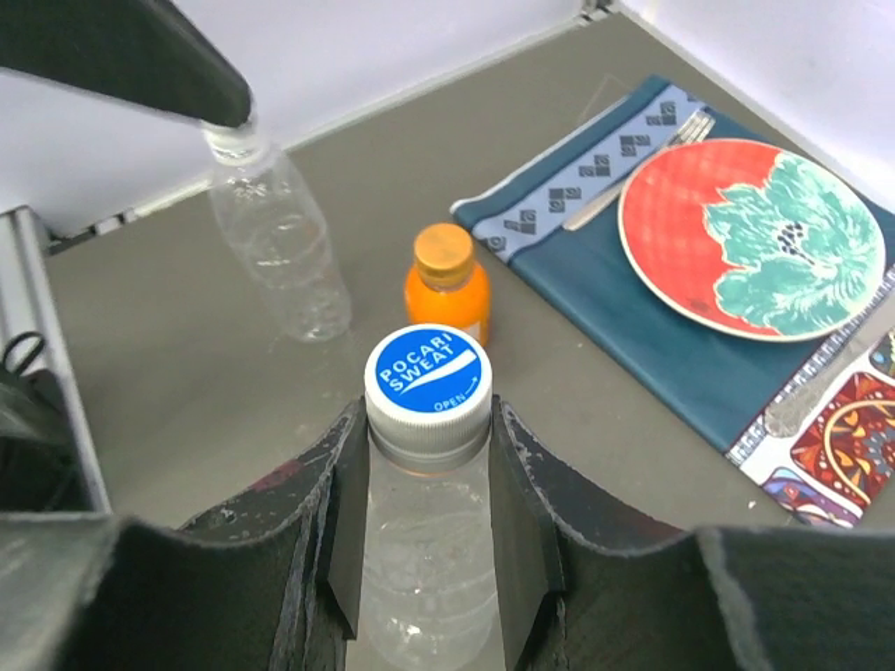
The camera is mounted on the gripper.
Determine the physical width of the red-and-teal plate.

0.214 meters

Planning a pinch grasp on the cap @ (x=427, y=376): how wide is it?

0.027 meters

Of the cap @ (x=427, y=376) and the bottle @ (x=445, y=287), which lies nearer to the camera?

the cap

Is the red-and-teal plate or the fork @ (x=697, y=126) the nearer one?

the red-and-teal plate

